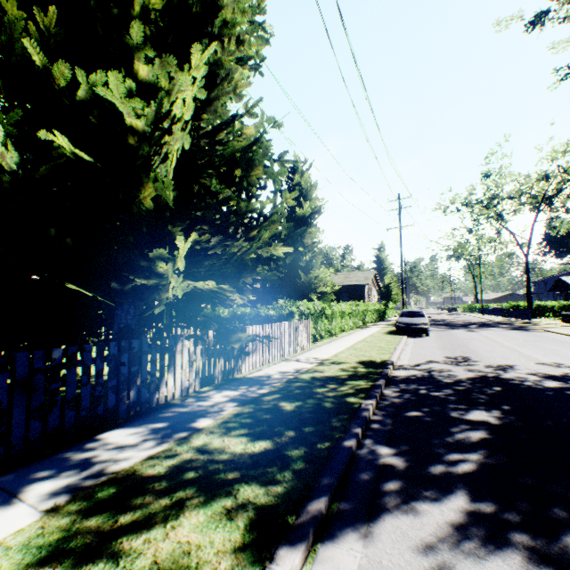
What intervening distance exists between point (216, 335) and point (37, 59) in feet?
14.3

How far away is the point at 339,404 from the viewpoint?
5047mm

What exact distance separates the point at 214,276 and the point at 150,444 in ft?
7.85

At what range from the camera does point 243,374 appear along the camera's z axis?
24.1ft

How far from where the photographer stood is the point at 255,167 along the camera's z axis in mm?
4457

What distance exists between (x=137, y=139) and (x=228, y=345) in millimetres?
3322

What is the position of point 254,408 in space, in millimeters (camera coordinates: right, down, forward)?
(-528, 2118, 4895)

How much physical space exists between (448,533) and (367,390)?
141 inches

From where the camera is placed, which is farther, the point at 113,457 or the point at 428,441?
the point at 428,441

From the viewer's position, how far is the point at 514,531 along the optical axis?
2.33m

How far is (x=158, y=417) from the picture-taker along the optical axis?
454cm

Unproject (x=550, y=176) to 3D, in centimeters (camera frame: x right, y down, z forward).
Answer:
(3183, -1296, 3412)

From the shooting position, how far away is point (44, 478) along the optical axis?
2920 mm

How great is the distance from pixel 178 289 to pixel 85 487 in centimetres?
212

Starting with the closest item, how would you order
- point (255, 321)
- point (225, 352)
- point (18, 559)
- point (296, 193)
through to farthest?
point (18, 559) → point (296, 193) → point (225, 352) → point (255, 321)

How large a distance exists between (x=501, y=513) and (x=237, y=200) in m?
5.85

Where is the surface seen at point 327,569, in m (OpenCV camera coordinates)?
(0.30, 2.01, 2.01)

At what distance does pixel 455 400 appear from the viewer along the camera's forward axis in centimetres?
558

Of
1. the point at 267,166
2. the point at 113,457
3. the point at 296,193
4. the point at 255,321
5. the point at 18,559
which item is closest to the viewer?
the point at 18,559

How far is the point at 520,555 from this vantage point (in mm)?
2107

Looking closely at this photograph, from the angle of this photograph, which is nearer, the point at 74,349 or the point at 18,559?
the point at 18,559

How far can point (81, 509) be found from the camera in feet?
8.05

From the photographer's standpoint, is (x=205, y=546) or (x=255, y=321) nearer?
(x=205, y=546)
